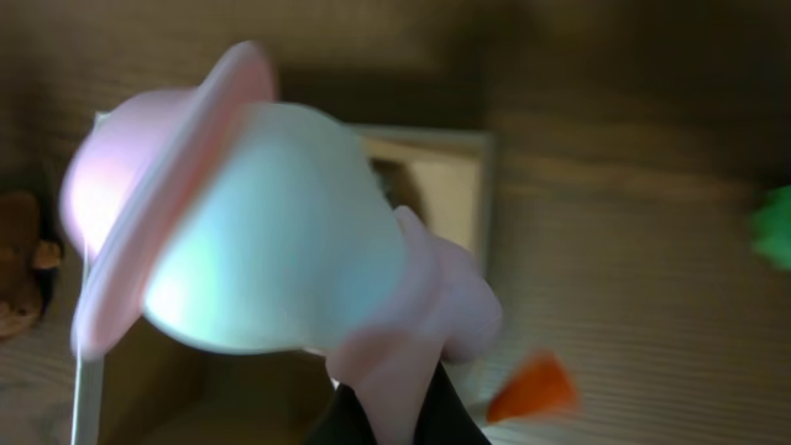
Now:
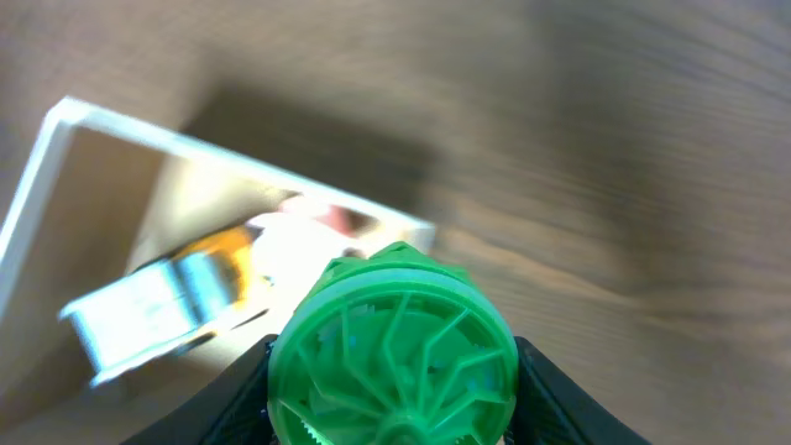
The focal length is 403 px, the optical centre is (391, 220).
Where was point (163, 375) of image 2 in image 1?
[269, 374]
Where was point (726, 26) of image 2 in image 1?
out of view
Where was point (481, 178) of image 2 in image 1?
[555, 90]
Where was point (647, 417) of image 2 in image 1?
out of view
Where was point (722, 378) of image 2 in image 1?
out of view
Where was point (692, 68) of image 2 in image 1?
out of view
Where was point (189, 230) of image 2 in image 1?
hidden
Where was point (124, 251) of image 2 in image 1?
hidden
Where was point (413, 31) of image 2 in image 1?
out of view
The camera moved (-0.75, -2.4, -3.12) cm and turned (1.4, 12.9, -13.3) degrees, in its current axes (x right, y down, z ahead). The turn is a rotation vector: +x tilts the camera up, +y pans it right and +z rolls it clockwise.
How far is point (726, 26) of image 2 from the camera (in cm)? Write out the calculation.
In image 1: out of view, so can't triangulate
Depth ≈ 30.9 cm
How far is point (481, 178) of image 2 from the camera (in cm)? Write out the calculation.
In image 1: (555, 90)
Lens distortion: small
Corrected for the turn = (555, 90) rotated by (-1.4, -12.9, 13.3) degrees = (479, 137)
Shift in y = 137 − 178 = -41 px
Pixels from centre = 137 − 220 = -83 px
Depth = (focal length × move down − pixels from centre × move ahead) ÷ shift = (403 × (-2.4) − (-83) × (-3.12)) ÷ (-41) = (-967.2 − 258.96) ÷ (-41) = -1226.16 ÷ (-41) = 29.9 cm
